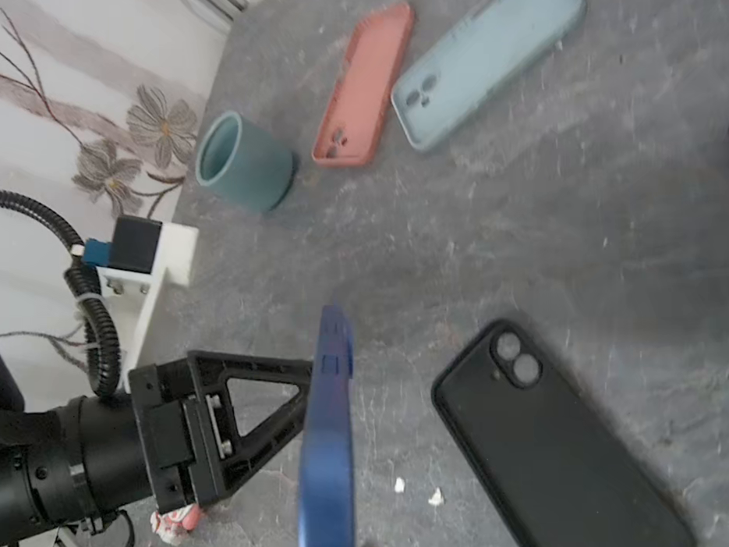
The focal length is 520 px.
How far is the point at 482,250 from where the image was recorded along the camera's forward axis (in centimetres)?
37.5

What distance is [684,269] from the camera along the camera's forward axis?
0.29 m

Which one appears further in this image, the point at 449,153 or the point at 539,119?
the point at 449,153

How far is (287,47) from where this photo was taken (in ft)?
2.12

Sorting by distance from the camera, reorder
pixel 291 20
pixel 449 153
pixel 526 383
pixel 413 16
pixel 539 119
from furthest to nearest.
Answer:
pixel 291 20
pixel 413 16
pixel 449 153
pixel 539 119
pixel 526 383

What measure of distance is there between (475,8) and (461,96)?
71 millimetres

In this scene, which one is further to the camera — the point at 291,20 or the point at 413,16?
the point at 291,20

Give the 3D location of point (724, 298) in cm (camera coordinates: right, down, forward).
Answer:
(17.7, 1.2, 27.5)

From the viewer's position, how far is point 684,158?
0.31 m

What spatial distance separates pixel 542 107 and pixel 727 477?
0.24 meters

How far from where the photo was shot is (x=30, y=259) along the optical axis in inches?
24.79

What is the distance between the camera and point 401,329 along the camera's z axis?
39.9 centimetres

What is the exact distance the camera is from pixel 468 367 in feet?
1.16

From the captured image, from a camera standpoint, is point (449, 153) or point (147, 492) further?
point (449, 153)

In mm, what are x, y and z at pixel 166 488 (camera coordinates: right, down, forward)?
(-92, 94, 236)

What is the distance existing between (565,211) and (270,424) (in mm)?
220

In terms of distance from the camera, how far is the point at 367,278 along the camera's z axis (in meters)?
0.44

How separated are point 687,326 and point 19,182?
0.69m

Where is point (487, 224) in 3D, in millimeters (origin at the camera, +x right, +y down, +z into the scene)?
(85, -31, 378)

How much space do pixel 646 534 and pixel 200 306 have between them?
0.47 metres

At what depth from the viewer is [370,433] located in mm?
387

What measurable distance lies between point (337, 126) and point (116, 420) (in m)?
0.35

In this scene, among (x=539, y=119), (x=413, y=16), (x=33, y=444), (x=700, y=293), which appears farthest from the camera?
(x=413, y=16)
